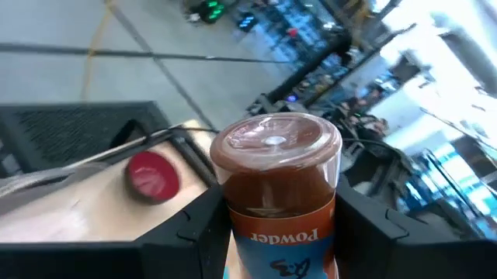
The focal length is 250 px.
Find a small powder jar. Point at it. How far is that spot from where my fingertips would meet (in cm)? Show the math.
Where the fingertips would meet: at (273, 186), depth ≈ 11.0 cm
Small powder jar: at (277, 190), depth ≈ 7.3 cm
Ahead = object depth - fingertip depth = 7.3 - 11.0 = -3.7 cm
Right of the fingertips ≈ -0.2 cm
Down from the fingertips ≈ -0.5 cm
Straight-line distance = sqrt(ahead^2 + right^2 + down^2) = sqrt((-3.7)^2 + (-0.2)^2 + (-0.5)^2) = 3.7 cm
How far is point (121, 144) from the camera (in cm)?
60.4
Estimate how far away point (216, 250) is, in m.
0.076
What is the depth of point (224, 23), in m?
5.207
